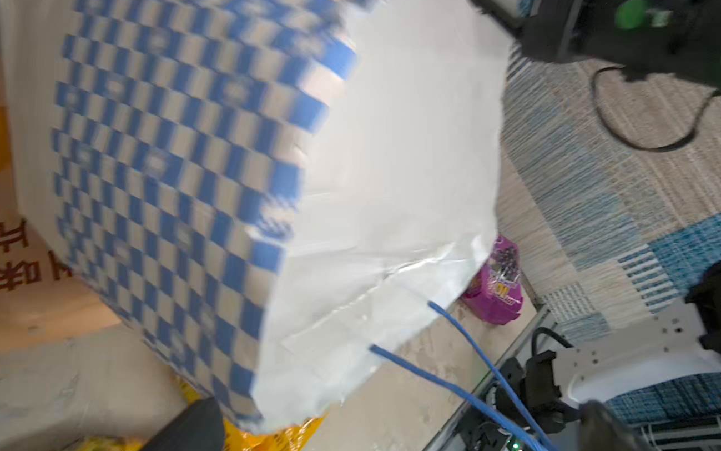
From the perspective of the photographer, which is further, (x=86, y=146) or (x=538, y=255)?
(x=538, y=255)

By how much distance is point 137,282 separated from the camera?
0.606 ft

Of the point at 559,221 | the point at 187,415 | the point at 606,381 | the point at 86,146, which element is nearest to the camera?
the point at 187,415

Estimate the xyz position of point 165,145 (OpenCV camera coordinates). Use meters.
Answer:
(-0.079, -0.031, 0.162)

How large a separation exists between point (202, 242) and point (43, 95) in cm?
14.8

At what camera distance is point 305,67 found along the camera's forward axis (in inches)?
5.17

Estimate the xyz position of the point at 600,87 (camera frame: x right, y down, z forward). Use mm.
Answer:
(455, -244, 650)

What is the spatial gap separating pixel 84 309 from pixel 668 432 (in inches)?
37.44

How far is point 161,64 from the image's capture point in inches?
6.48

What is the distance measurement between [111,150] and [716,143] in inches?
31.22

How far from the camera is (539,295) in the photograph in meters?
0.832

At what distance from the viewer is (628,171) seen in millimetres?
647

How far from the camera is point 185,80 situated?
15.7cm

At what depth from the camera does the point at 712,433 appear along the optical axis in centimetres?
63.3

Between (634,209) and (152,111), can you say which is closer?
(152,111)

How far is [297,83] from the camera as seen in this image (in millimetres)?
131

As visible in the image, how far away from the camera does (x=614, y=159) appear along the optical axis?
2.164 ft

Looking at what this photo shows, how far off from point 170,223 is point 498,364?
631 mm

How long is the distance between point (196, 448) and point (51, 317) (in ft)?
1.033

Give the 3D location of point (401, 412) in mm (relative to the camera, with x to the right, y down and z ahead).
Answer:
(57, 232, 506)

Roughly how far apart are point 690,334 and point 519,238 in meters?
0.502

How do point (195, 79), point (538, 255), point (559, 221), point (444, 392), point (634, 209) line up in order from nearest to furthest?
point (195, 79), point (444, 392), point (634, 209), point (559, 221), point (538, 255)

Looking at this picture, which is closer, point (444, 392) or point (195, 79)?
point (195, 79)
